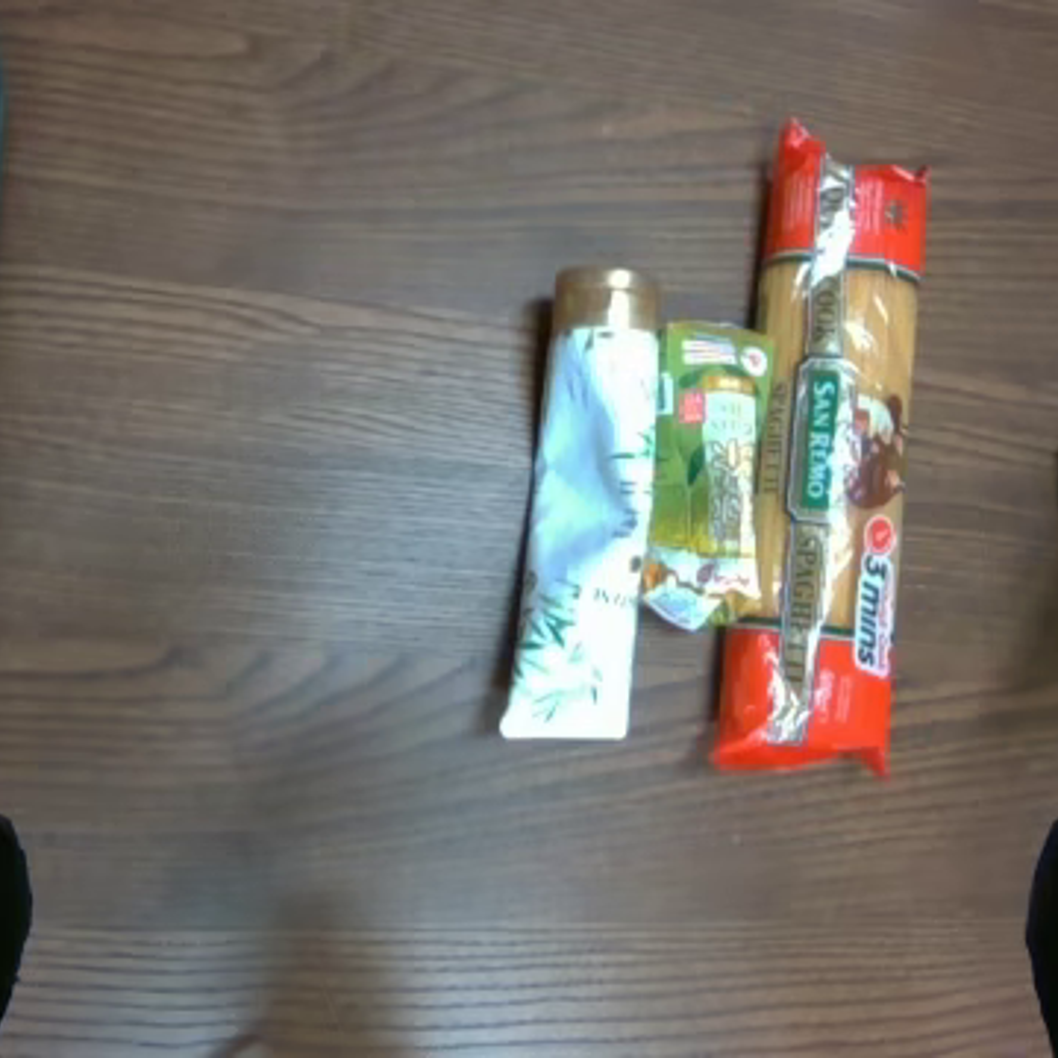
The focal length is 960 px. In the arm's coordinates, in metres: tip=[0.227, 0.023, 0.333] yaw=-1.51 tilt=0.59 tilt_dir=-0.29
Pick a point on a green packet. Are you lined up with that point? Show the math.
Green packet: pixel (700, 586)
Where the gripper would land: (335, 675)
Gap right in the picture ≈ 0.158 m
Gap up in the picture ≈ 0.041 m
Picture right, in the arm's axes = (cos(yaw), sin(yaw)) = (cos(-1.51), sin(-1.51)) = (0.061, -0.998)
Picture up, in the arm's axes = (-sin(yaw), cos(yaw)) = (0.998, 0.061)
Move = gap right × picture right + gap up × picture up = 0.158 × (0.061, -0.998) + 0.041 × (0.998, 0.061) = (0.051, -0.155) m
New position = tip + move = (0.227, 0.023) + (0.051, -0.155) = (0.278, -0.132) m
Length of the move = √(0.051² + (-0.155)²) = 0.163 m
Lined up (within 0.02 m)? 0.163 ≥ 0.02, so no
